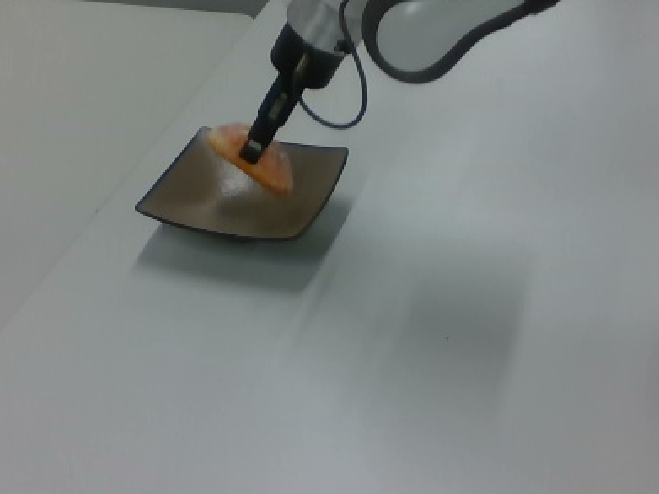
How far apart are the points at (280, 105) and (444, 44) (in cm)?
23.5
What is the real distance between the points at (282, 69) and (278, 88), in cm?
2.1
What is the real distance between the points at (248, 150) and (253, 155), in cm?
0.8
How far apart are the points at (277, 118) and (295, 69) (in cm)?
5.6
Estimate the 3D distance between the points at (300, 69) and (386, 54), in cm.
16.3
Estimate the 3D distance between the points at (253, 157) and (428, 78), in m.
0.282
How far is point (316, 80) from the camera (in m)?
1.118
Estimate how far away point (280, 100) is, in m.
1.130
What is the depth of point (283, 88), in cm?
112.7
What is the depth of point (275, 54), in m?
1.123
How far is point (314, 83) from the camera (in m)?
1.121
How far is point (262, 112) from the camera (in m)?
1.120
